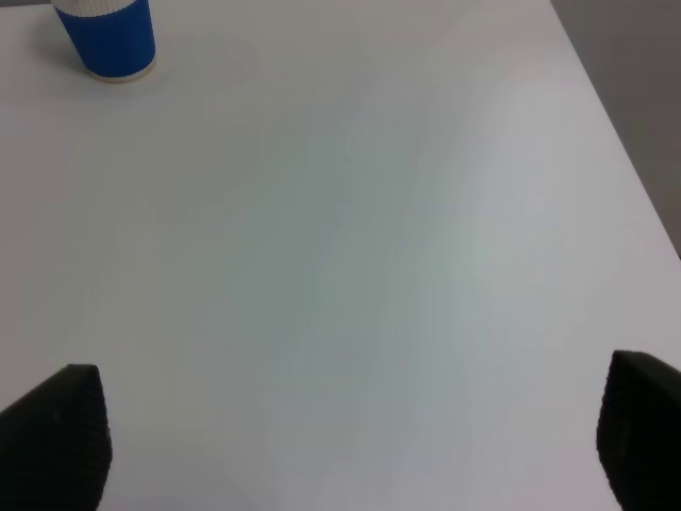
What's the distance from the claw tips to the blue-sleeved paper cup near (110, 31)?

About 429 millimetres straight-line.

